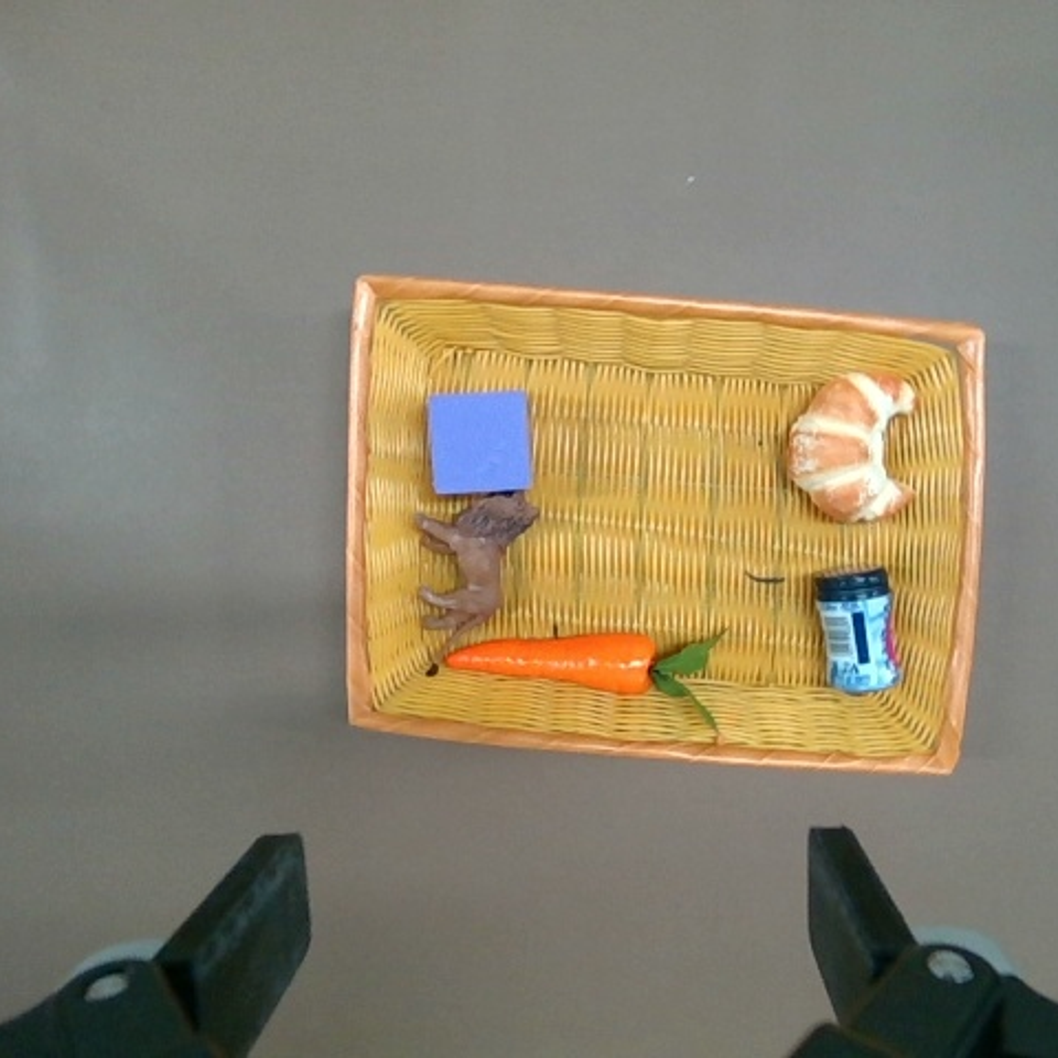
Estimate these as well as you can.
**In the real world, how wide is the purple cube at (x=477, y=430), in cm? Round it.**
6 centimetres

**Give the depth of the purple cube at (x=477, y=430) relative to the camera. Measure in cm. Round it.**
52 centimetres

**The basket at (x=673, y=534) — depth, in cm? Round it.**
59 centimetres

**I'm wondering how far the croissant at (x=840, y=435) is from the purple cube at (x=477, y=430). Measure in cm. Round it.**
23 centimetres

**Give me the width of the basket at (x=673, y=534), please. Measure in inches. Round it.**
16 inches

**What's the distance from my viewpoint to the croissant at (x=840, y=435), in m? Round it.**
0.54 metres

